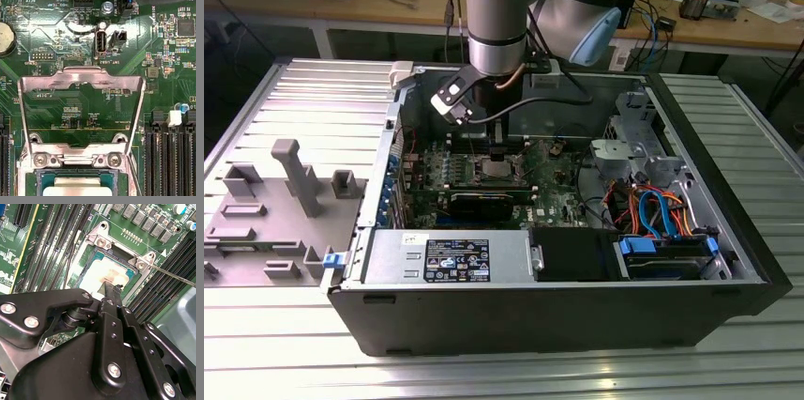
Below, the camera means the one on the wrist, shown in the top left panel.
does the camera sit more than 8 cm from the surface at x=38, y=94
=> Yes
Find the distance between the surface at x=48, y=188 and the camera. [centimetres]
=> It's roughly 17.3 cm from the lens.
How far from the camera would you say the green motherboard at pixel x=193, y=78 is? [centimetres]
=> 19.9 cm.
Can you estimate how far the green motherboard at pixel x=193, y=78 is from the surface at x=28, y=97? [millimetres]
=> Approximately 108 mm.
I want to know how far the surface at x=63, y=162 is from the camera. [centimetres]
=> I'd say 17.8 cm.
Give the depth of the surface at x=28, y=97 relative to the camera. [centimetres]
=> 18.5 cm or so.
